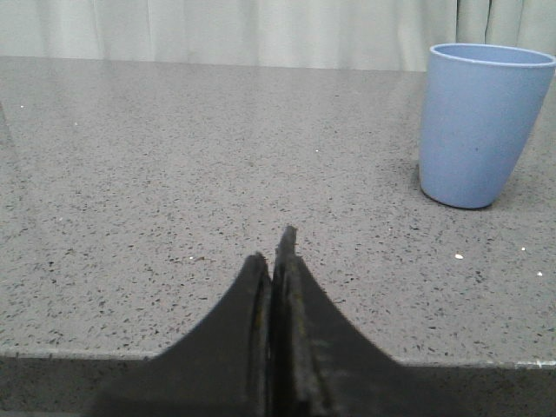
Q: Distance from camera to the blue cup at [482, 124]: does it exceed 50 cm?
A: nope
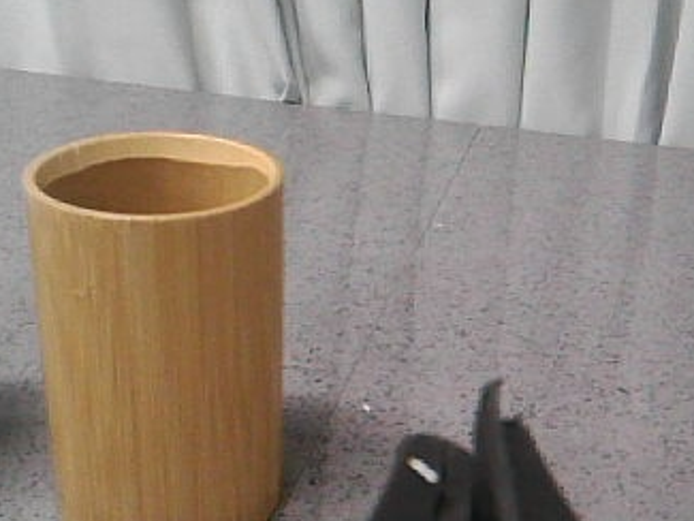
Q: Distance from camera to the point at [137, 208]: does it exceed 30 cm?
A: yep
